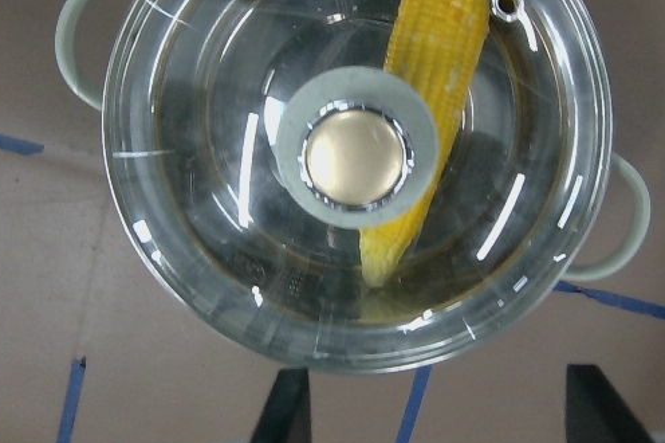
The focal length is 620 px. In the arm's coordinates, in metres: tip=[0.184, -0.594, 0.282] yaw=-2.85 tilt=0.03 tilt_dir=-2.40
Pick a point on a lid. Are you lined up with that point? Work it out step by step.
Lid: at (199, 102)
Where the gripper would land: (403, 238)
Error right in the image ≈ -0.110 m
Error up in the image ≈ 0.079 m
Image right, in the arm's axes = (cos(yaw), sin(yaw)) = (cos(-2.85), sin(-2.85)) = (-0.958, -0.287)
Image up, in the arm's axes = (-sin(yaw), cos(yaw)) = (0.287, -0.958)
Move = error right · image right + error up · image up = -0.110 · (-0.958, -0.287) + 0.079 · (0.287, -0.958) = (0.128, -0.044) m
Target = tip + move = (0.184, -0.594) + (0.128, -0.044) = (0.312, -0.638) m
Distance to move = √(0.128² + (-0.044)²) = 0.135 m
Lined up (within 0.02 m)? 0.135 ≥ 0.02, so no
